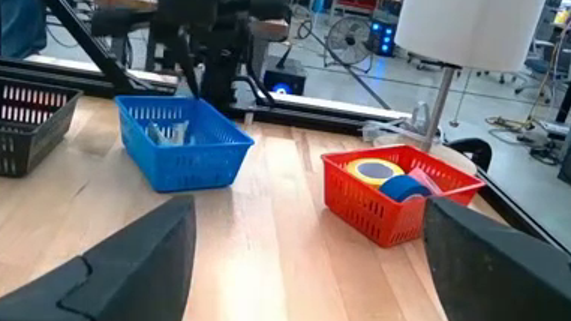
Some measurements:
Q1. Determine the axial distance between the fingertips and the blue roll at x=400, y=185.
A1. 32.2 cm

Q2. Tell me the sideways distance I'd have to cover to line up with the blue roll at x=400, y=185.
A2. 11.4 cm to the right

